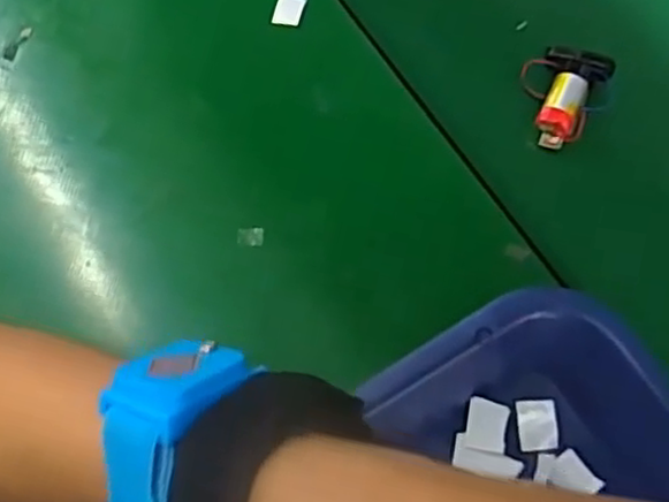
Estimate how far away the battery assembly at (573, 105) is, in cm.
39.3
